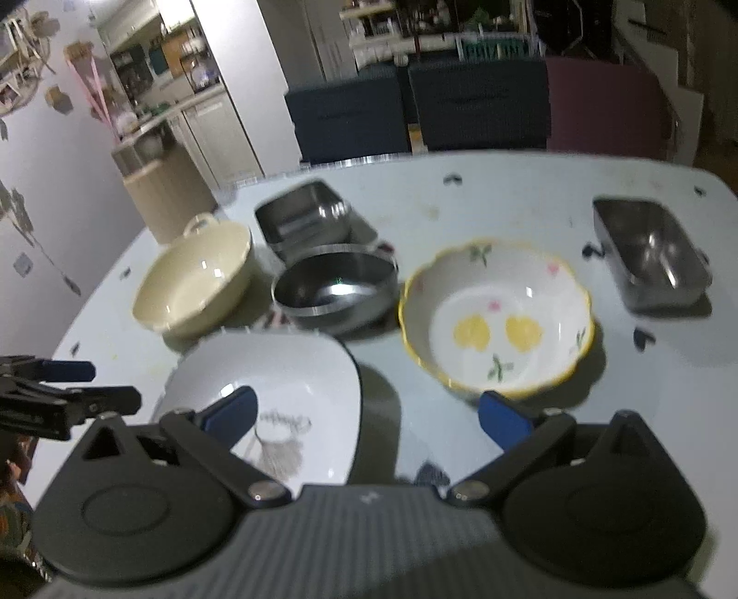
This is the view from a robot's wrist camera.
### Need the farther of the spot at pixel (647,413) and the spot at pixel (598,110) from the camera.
The spot at pixel (598,110).

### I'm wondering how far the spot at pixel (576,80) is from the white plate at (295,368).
70.1 inches.

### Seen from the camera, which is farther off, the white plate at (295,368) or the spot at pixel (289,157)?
The spot at pixel (289,157).

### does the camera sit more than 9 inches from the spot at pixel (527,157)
Yes.

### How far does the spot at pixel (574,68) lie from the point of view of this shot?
42.9 inches.

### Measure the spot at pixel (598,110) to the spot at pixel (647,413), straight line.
68.7 inches.

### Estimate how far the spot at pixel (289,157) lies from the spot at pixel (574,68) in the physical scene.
72.8 inches.

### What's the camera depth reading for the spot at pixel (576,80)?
44.3 inches.

